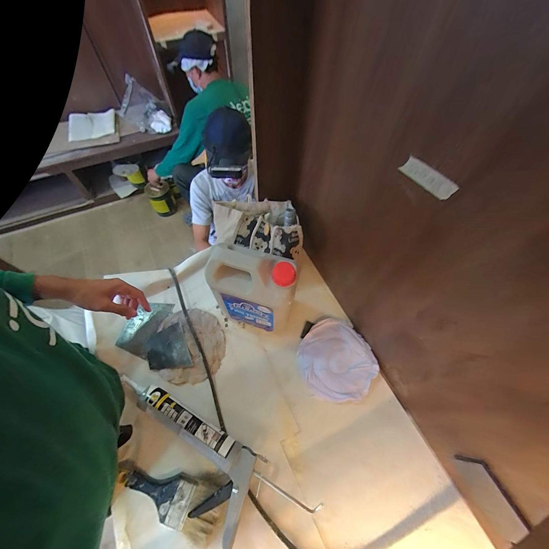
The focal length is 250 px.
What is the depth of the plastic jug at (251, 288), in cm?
55.8
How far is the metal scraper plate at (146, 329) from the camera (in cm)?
64.2
